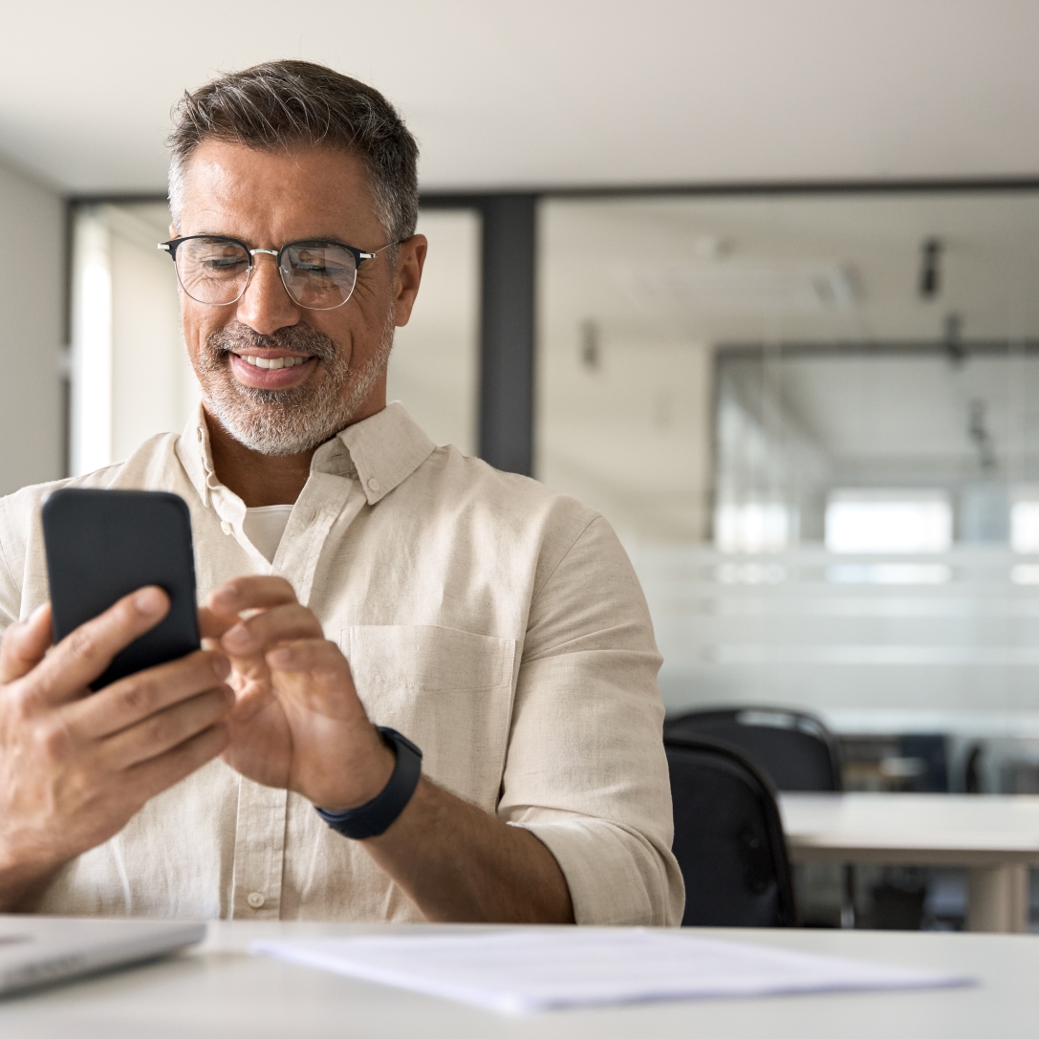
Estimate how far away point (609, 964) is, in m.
0.747
